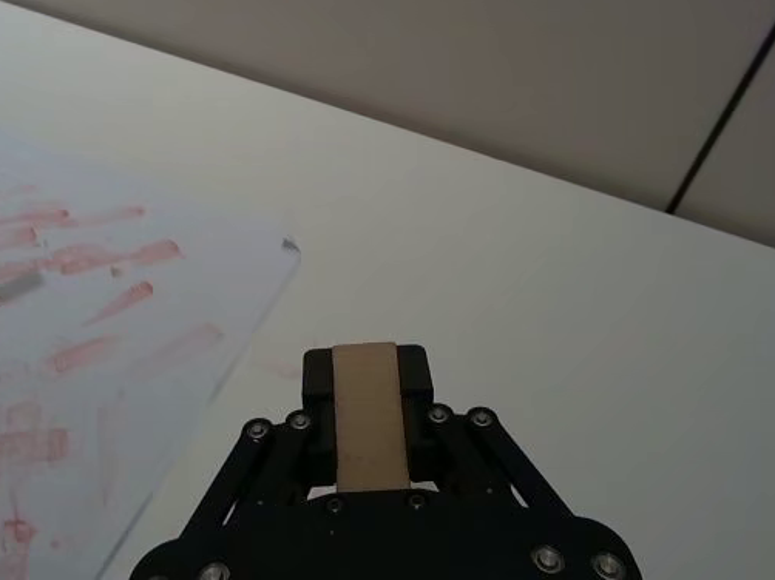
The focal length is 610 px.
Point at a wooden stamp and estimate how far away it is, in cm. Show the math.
Pixel: (366, 417)
Endpoints: (335, 418), (401, 415)
Apparent size = √((401 - 335)² + (418 - 415)²) = 66 px
Real size ≈ 1.6 cm
Depth = focal length · real size / apparent size = 610 · 1.6 / 66 = 14.8 cm
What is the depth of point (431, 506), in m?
0.110
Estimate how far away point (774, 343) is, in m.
0.295
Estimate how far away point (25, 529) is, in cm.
21.1
